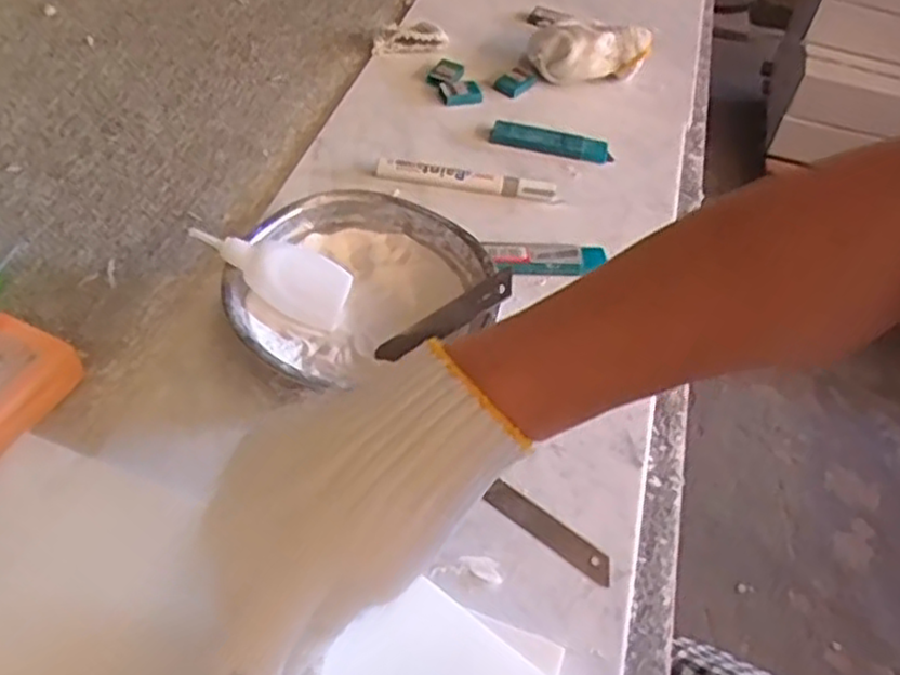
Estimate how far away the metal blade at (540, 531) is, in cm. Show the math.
Opposite edges: (490, 488), (610, 575)
Real size ≈ 8.3 cm
Apparent size = sqrt((610 - 490)^2 + (575 - 488)^2) = 148 px
Focal length ≈ 770 px
Distance from the camera = focal length * real size / apparent size = 770 * 8.3 / 148 = 43.2 cm
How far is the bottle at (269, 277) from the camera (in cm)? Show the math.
Opposite edges: (188, 229), (344, 308)
Real size ≈ 10.6 cm
Apparent size = sqrt((344 - 188)^2 + (308 - 229)^2) = 175 px
Distance from the camera = focal length * real size / apparent size = 770 * 10.6 / 175 = 46.6 cm
